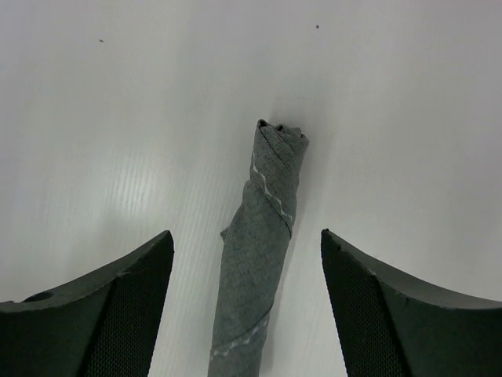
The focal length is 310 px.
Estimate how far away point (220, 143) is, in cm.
28.1
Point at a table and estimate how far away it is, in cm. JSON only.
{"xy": [118, 118], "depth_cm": 27.7}
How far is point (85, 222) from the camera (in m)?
0.290
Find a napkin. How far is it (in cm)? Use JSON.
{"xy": [262, 204], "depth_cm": 24.7}
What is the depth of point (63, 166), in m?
0.283
